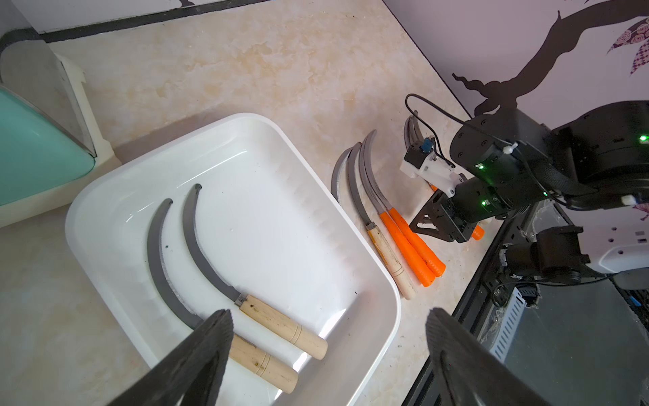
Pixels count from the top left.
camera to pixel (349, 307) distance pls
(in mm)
355 mm.
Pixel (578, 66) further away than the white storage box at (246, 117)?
Yes.
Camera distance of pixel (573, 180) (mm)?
220 mm.
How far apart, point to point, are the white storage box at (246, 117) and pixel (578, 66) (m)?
0.72 m.
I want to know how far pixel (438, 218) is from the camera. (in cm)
33 cm.
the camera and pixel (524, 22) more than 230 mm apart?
Yes.
